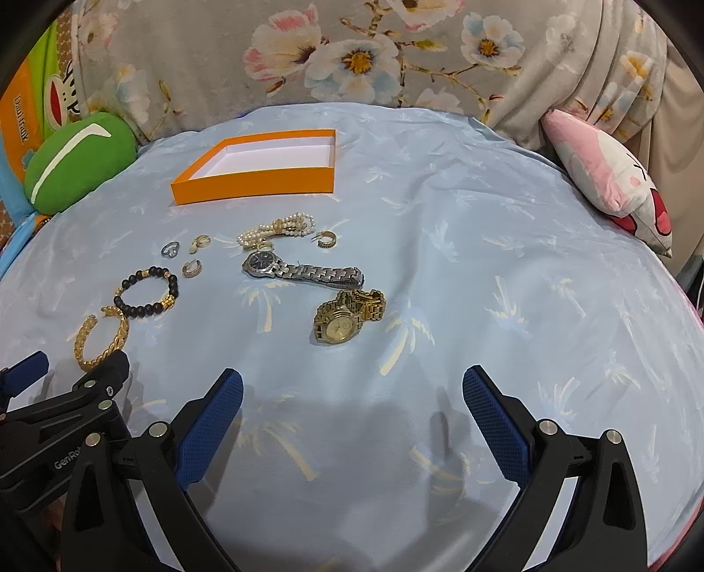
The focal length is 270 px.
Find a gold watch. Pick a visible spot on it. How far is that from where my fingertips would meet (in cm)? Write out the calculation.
Where the fingertips would meet: at (356, 371), depth ≈ 12.9 cm
Gold watch: at (338, 320), depth ≈ 15.1 cm
Forward = object depth − fingertip depth = 15.1 − 12.9 = 2.2 cm
Right of the fingertips ≈ -1.0 cm
Down from the fingertips ≈ -2.3 cm
Total distance = √(forward² + right² + down²) = √(2.2² + (-1.0)² + (-2.3)²) = 3.3 cm
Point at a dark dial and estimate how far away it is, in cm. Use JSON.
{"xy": [260, 261], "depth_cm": 19.5}
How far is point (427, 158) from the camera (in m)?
0.40
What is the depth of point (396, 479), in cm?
10.4
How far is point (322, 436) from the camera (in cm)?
11.8
